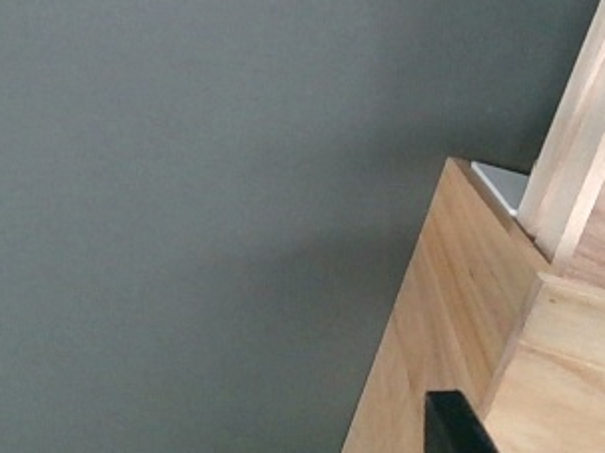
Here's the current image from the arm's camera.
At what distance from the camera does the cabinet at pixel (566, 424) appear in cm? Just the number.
36.7
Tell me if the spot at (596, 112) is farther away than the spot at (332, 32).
No
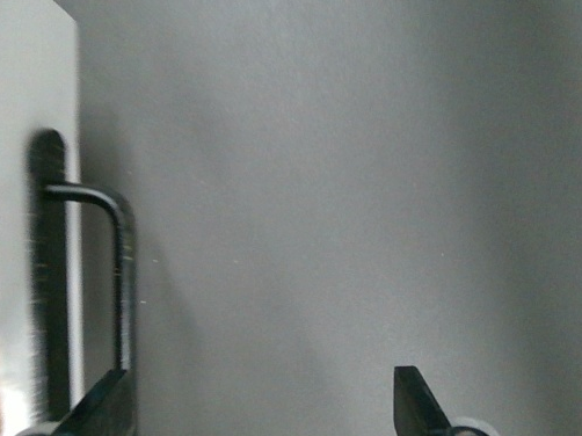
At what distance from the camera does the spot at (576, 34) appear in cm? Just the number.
32.6
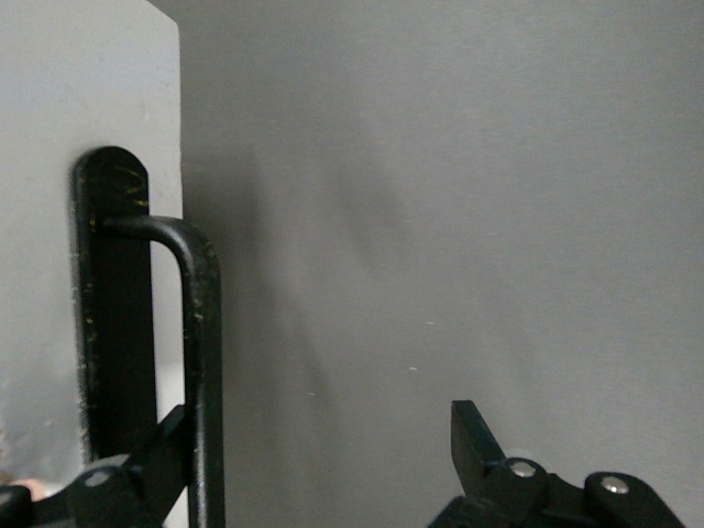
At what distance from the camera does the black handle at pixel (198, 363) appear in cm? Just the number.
12.2
